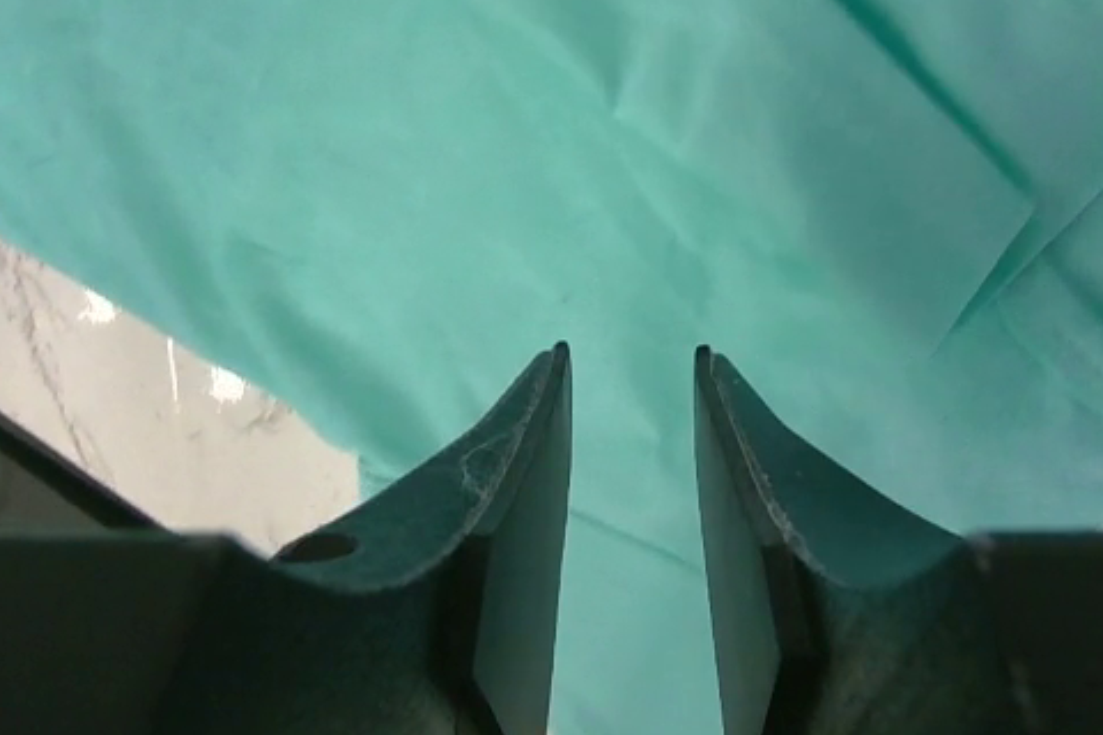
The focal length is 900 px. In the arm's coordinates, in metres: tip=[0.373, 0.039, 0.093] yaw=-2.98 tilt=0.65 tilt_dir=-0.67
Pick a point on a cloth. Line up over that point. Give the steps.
Cloth: at (407, 42)
Spot straight below the gripper: (787, 215)
Gap right in the image: about -0.112 m
Gap up in the image: about 0.032 m
Image right, in the arm's axes = (cos(yaw), sin(yaw)) = (cos(-2.98), sin(-2.98)) = (-0.987, -0.161)
Image up, in the arm's axes = (-sin(yaw), cos(yaw)) = (0.161, -0.987)
Move = gap right * image right + gap up * image up = -0.112 * (-0.987, -0.161) + 0.032 * (0.161, -0.987) = (0.116, -0.014) m
Goal = tip + move = (0.373, 0.039) + (0.116, -0.014) = (0.489, 0.025) m
Distance to move = sqrt(0.116^2 + (-0.014)^2) = 0.117 m
Lined up before moving (within 0.02 m)? 0.117 >= 0.02, so no
